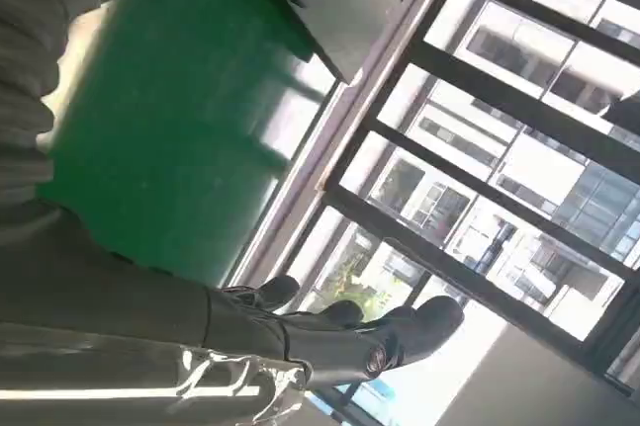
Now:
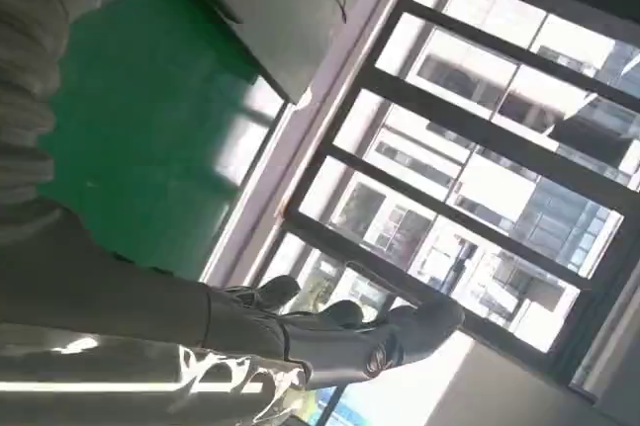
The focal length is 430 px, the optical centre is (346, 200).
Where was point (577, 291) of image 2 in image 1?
[620, 281]
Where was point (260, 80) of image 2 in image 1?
[315, 58]
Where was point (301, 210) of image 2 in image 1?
[341, 183]
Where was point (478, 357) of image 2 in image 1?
[510, 340]
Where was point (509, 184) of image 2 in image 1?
[556, 166]
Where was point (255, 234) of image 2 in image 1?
[295, 205]
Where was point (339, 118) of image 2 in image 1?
[384, 92]
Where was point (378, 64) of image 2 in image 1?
[427, 38]
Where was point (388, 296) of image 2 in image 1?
[422, 271]
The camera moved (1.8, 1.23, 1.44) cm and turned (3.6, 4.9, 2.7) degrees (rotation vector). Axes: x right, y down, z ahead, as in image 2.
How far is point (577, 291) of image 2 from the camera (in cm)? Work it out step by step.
Match in image 1: (620, 281)
Lens distortion: small
Without the rotation = (620, 281) rotated by (-3.6, -4.9, -2.7) degrees = (578, 293)
Parallax in y = 293 - 291 = 2 px, too small to triangulate
Depth by eye ≈ 262.7 cm
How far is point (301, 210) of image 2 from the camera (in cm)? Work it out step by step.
Match in image 1: (341, 183)
Lens distortion: small
Without the rotation = (341, 183) rotated by (-3.6, -4.9, -2.7) degrees = (304, 211)
Parallax in x = 304 - 301 = 3 px, too small to triangulate
Depth by eye ≈ 306.3 cm
